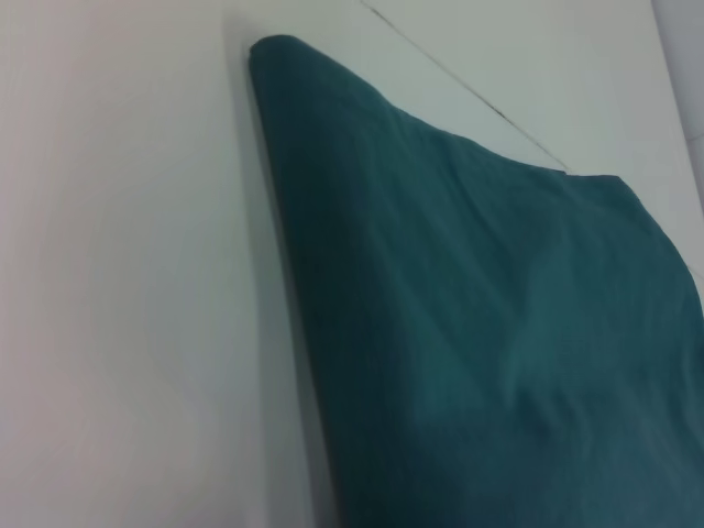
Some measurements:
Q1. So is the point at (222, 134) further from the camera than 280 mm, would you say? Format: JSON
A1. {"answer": false}

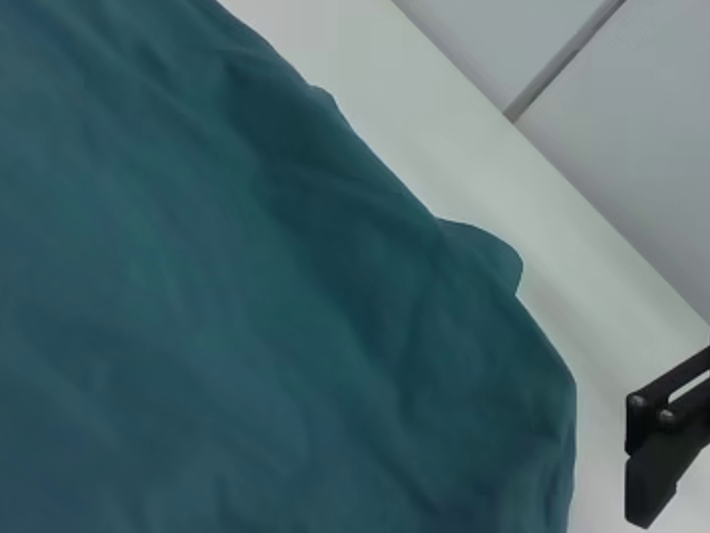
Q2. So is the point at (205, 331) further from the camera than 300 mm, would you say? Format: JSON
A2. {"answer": true}

